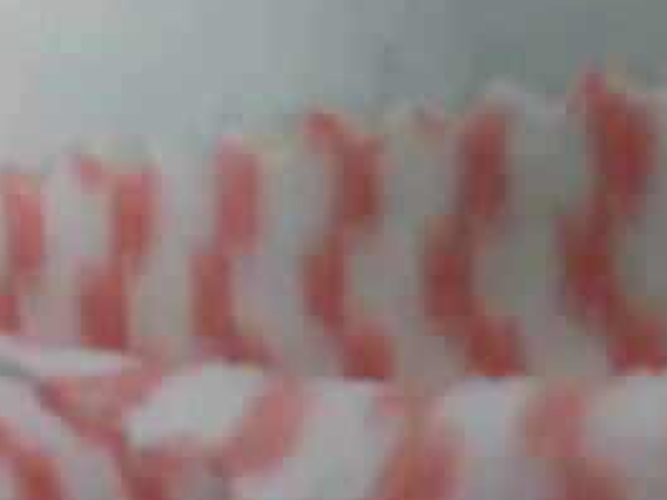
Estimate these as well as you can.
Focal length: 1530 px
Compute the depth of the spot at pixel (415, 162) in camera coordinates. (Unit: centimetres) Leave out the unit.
15.8
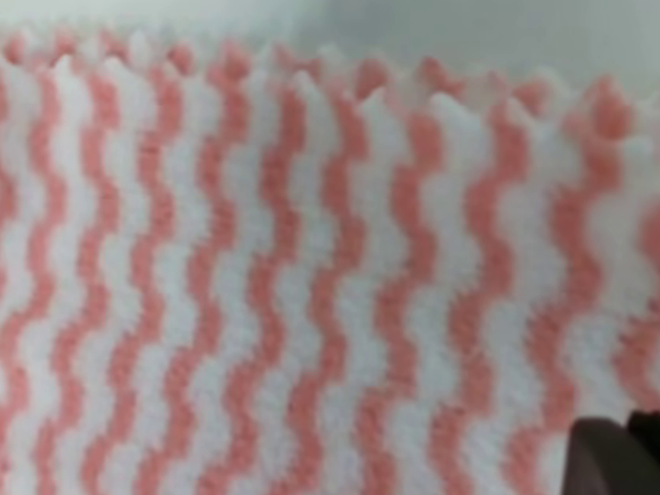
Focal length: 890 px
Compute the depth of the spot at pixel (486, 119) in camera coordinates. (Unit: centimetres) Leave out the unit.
16.4
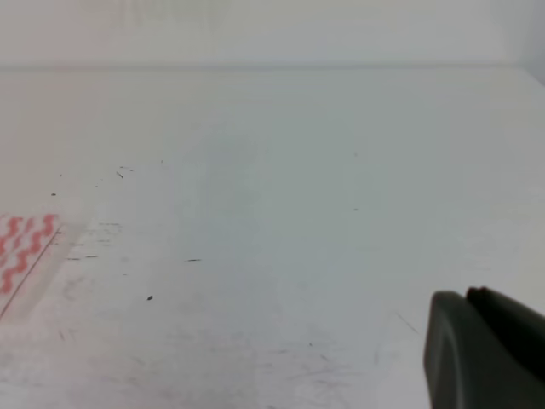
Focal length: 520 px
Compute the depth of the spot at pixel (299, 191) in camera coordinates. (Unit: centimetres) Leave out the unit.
46.3
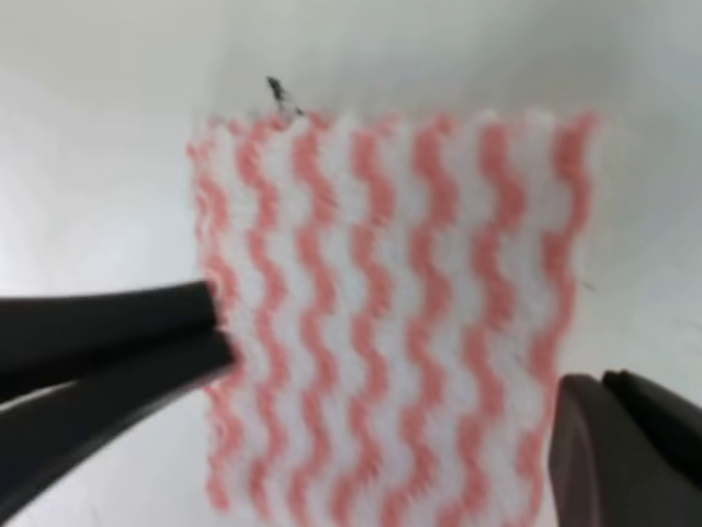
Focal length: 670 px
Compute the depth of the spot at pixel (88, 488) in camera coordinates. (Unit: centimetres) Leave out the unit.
23.2
